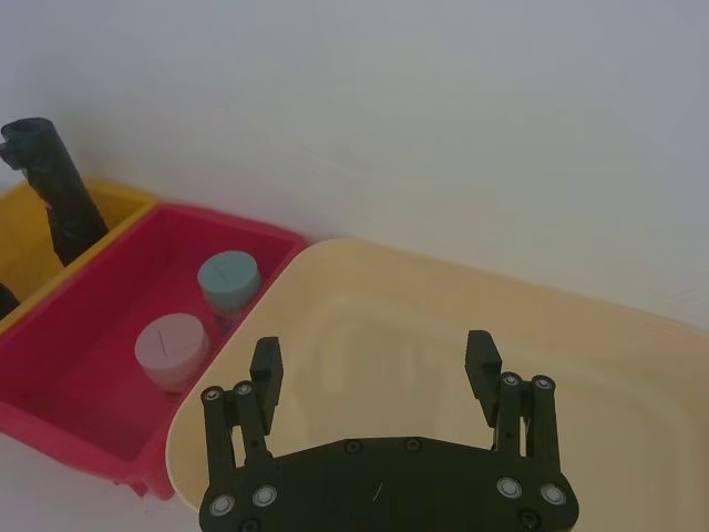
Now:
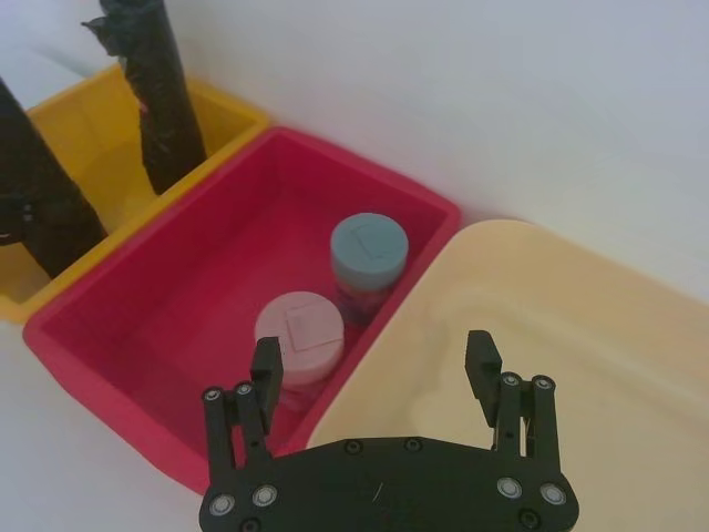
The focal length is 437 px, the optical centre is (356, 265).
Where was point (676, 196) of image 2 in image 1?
[429, 196]
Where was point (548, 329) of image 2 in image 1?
[396, 319]
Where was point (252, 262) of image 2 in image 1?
[154, 313]
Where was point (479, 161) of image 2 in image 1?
[307, 199]
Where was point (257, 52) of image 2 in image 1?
[136, 151]
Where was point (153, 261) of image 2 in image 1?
[62, 319]
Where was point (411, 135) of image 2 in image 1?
[258, 191]
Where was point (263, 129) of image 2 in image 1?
[151, 207]
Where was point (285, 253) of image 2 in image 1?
[181, 301]
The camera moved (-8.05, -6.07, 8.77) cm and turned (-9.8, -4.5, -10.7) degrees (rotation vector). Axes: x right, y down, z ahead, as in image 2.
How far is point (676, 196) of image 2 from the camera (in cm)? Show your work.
Same point in image 1: (429, 196)
Lens distortion: small
Corrected for the turn = (429, 196) rotated by (9.8, 4.5, 10.7) degrees = (488, 134)
Disparity in x = 488 - 676 = -188 px
Pixels from centre = 488 - 356 = 132 px
Depth = (focal length * move right - pixels from centre * move ahead) / disparity = (437 * (-8.05) - 132 * 8.77) / (-188) = (-3517.85 - 1157.64) / (-188) = -4675.49 / (-188) = 24.9 cm
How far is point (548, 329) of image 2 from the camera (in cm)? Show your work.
Same point in image 1: (396, 319)
Lens distortion: small
Corrected for the turn = (396, 319) rotated by (9.8, 4.5, 10.7) degrees = (427, 254)
Disparity in x = 427 - 548 = -121 px
Pixels from centre = 427 - 356 = 71 px
Depth = (focal length * move right - pixels from centre * move ahead) / disparity = (437 * (-8.05) - 71 * 8.77) / (-121) = (-3517.85 - 622.67) / (-121) = -4140.52 / (-121) = 34.2 cm
